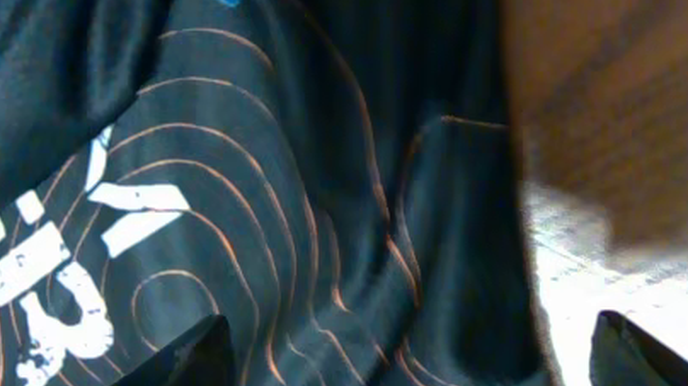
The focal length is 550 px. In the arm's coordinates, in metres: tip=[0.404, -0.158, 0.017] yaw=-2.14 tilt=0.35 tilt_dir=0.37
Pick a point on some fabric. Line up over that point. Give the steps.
Fabric: pixel (166, 158)
Spot straight below the gripper: (440, 296)
Error right in the picture ≈ -0.071 m
Error up in the picture ≈ 0.024 m
Picture right, in the arm's axes = (cos(yaw), sin(yaw)) = (cos(-2.14), sin(-2.14)) = (-0.539, -0.842)
Picture up, in the arm's axes = (-sin(yaw), cos(yaw)) = (0.842, -0.539)
Move = error right · picture right + error up · picture up = -0.071 · (-0.539, -0.842) + 0.024 · (0.842, -0.539) = (0.058, 0.047) m
Target = tip + move = (0.404, -0.158) + (0.058, 0.047) = (0.462, -0.111) m
Distance to move = √(0.058² + 0.047²) = 0.075 m
Lined up before moving (within 0.02 m)? 0.075 ≥ 0.02, so no
